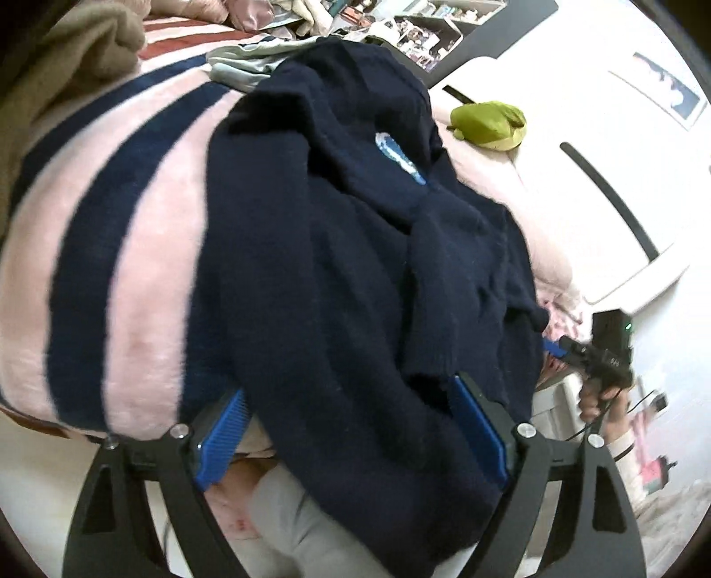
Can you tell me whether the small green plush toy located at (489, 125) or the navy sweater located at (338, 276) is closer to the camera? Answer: The navy sweater sits closer.
